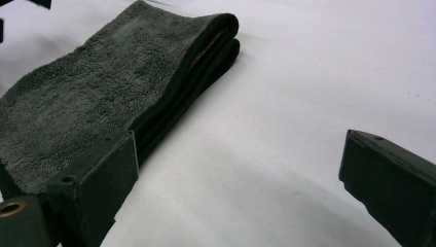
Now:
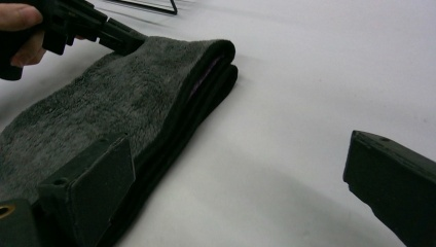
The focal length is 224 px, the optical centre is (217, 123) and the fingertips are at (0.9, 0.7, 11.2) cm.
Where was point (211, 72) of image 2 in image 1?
[214, 44]
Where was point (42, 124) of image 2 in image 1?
[45, 88]
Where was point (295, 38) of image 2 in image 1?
[297, 19]
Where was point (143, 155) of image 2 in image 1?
[144, 116]
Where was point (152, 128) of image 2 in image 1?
[154, 93]
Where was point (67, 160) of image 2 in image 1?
[69, 121]
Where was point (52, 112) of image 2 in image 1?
[56, 78]
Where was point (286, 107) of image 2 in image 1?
[285, 82]
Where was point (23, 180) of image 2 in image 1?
[25, 137]
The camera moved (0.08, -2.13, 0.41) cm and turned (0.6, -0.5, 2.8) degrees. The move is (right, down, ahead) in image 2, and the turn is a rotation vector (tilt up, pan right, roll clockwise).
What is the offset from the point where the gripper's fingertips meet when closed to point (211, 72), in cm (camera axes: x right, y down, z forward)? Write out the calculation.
Match in image 1: (214, 44)
Lens distortion: small
Corrected for the turn = (214, 44) rotated by (-0.6, 0.5, -2.8) degrees = (212, 47)
Parallax in y = 47 − 72 = -25 px
Pixels from centre = 47 − 123 = -76 px
Depth = (focal length × move down − pixels from centre × move ahead) ÷ parallax = (224 × (-2.13) − (-76) × 0.41) ÷ (-25) = (-477.12 − (-31.16)) ÷ (-25) = -445.96 ÷ (-25) = 17.8 cm
Right of the camera = (x − centre x) × depth ÷ focal length = (211 − 217) × 17.8 ÷ 224 = -0.5 cm
Down from the camera = (y − centre y) × depth ÷ focal length = (72 − 123) × 17.8 ÷ 224 = -4.1 cm
From the fingertips = (right, down, depth) − fingertips = (-0.5, -4.1, 17.8) − (0.9, 0.7, 11.2) = (-1.4, -4.8, 6.6) cm
Would closing now pinch that exact spot? no
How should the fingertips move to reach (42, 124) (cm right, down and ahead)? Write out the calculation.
Match in image 1: (45, 88)
Lens distortion: small
Corrected for the turn = (45, 88) rotated by (-0.6, 0.5, -2.8) degrees = (47, 99)
Parallax in y = 99 − 124 = -25 px
Pixels from centre = 99 − 123 = -24 px
Depth = (focal length × move down − pixels from centre × move ahead) ÷ parallax = (224 × (-2.13) − (-24) × 0.41) ÷ (-25) = (-477.12 − (-9.84)) ÷ (-25) = -467.28 ÷ (-25) = 18.7 cm
Right of the camera ≈ -14.8 cm
Down from the camera ≈ 0.1 cm
From the fingertips = (right, down, depth) − fingertips = (-14.8, 0.1, 18.7) − (0.9, 0.7, 11.2) = (-15.7, -0.6, 7.5) cm
Would closing now pinch that exact spot? no
